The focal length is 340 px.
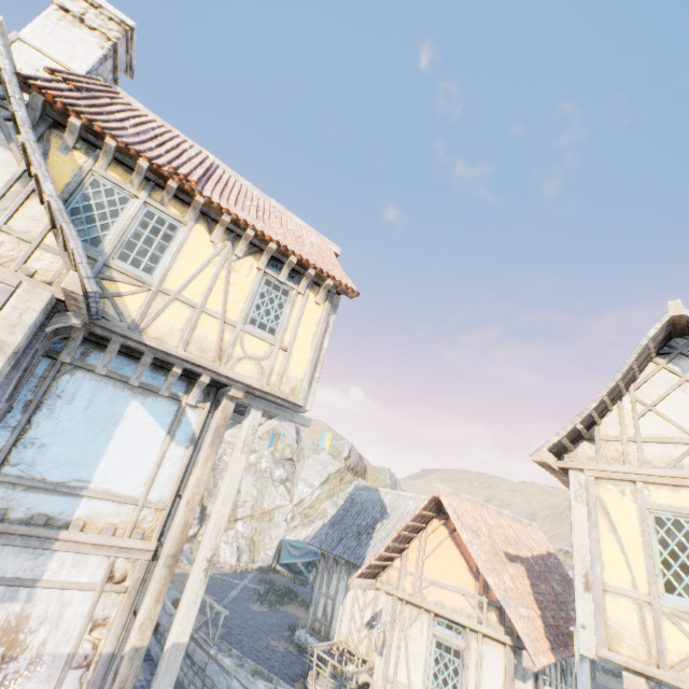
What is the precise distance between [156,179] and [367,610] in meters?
15.2

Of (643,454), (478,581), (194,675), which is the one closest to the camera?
(643,454)

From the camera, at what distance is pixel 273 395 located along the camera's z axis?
6.95 meters

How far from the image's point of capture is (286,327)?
24.5 feet

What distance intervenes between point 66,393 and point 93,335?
100 centimetres

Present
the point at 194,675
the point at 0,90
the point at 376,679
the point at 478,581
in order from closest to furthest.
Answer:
1. the point at 0,90
2. the point at 478,581
3. the point at 376,679
4. the point at 194,675

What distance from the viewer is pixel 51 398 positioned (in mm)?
5336

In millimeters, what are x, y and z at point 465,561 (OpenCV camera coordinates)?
(3227, 5780, 9180)

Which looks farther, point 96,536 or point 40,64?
point 40,64

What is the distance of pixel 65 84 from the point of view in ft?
20.2

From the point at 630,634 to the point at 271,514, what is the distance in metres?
34.4

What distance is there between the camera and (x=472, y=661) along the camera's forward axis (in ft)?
27.3

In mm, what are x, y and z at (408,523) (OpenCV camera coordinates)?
(1809, 5061, 9727)

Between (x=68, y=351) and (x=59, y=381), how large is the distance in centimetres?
49

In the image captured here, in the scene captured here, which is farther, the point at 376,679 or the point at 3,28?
the point at 376,679

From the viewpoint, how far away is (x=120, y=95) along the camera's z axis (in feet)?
27.3

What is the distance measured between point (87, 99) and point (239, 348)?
5358mm

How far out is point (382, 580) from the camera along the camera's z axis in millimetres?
10438

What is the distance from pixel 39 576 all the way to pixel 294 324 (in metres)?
5.62

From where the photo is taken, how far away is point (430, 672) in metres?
8.79

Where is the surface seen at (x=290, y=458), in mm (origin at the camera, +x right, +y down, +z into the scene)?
(-6781, 14166, 42969)

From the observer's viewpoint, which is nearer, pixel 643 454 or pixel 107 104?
pixel 643 454

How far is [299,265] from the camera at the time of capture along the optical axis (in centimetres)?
779
